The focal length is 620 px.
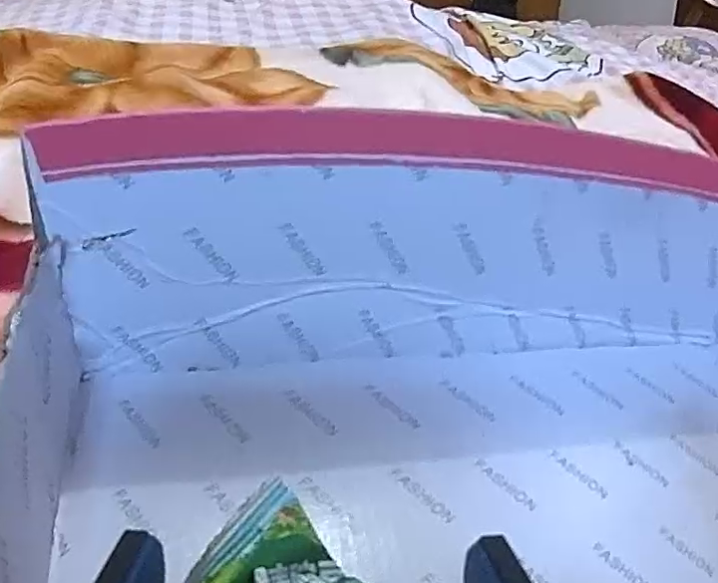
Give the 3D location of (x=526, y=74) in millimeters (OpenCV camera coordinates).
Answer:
(221, -292, 755)

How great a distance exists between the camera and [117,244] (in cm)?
16.5

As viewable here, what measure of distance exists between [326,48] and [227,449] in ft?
1.824

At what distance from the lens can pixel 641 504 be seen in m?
0.173

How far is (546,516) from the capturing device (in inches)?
6.53

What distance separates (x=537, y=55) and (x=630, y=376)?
0.707 metres

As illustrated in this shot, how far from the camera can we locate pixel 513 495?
0.171 metres

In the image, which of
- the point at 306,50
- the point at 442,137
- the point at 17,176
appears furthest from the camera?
the point at 306,50

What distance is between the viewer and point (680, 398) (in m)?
0.216

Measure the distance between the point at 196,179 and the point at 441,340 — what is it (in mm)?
103

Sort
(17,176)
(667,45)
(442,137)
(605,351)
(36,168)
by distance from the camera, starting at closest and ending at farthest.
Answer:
1. (36,168)
2. (442,137)
3. (605,351)
4. (17,176)
5. (667,45)

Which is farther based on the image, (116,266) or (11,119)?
(11,119)

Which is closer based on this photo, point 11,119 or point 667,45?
point 11,119

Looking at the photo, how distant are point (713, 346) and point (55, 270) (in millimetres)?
268

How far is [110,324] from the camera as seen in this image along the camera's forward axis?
0.596 feet

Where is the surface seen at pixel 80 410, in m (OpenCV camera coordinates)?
(-0.088, 0.036, 0.177)

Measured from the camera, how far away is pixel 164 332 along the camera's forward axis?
0.190m

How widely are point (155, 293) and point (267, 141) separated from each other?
0.195ft

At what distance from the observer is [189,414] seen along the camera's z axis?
0.182 meters

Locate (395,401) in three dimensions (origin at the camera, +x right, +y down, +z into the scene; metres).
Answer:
(0.012, 0.035, 0.197)

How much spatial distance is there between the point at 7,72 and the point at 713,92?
102.9 cm

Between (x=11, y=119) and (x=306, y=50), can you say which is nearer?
(x=11, y=119)

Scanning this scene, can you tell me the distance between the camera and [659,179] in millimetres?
185
